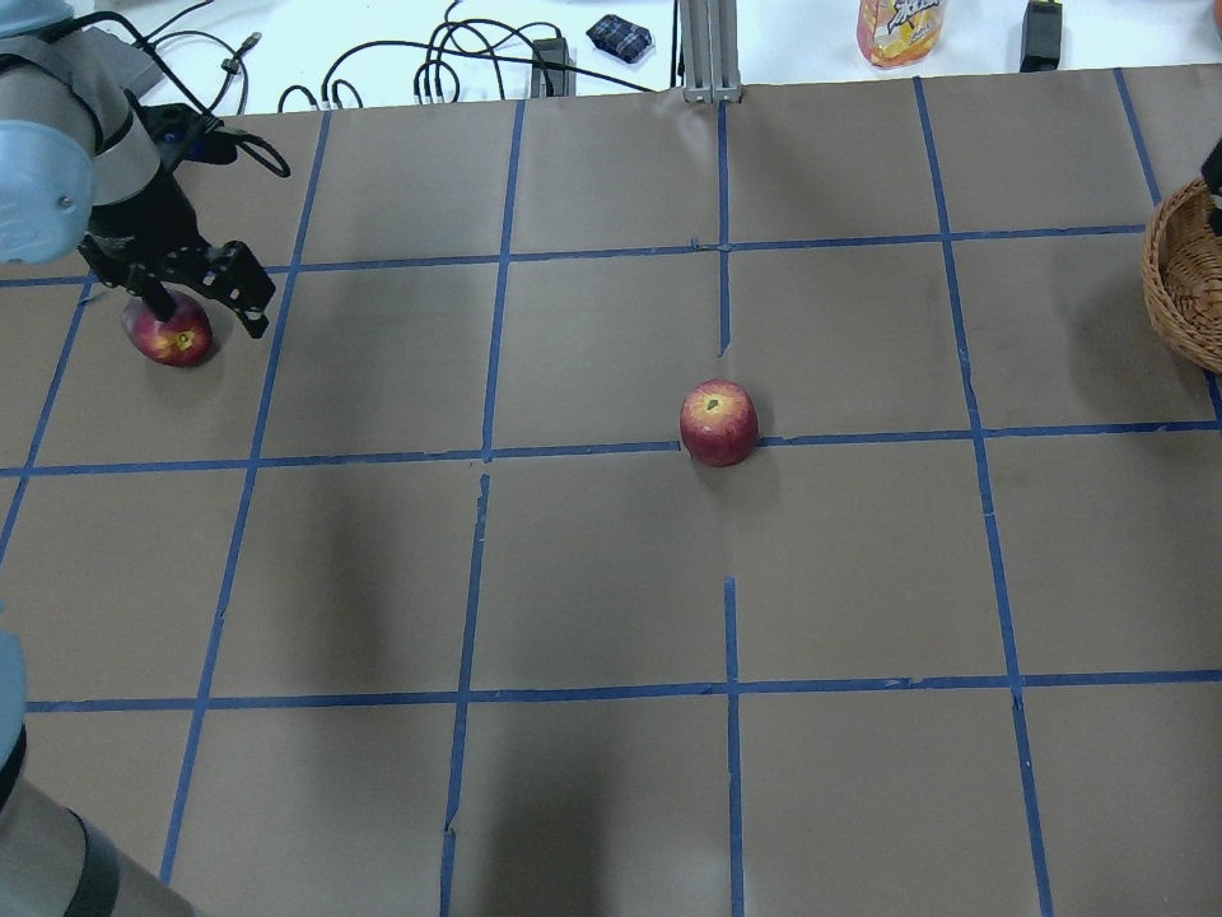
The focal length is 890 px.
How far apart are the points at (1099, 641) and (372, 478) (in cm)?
70.7
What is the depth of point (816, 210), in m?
0.994
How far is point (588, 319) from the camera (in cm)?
95.2
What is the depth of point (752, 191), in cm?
101.3
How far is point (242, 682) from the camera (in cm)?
81.4
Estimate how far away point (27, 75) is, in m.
0.522
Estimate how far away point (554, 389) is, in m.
0.923
